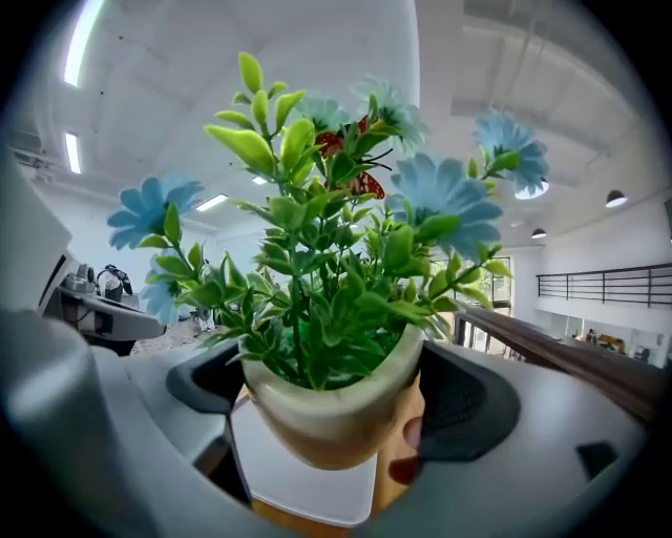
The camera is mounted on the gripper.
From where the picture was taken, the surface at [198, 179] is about 3.16 metres away.
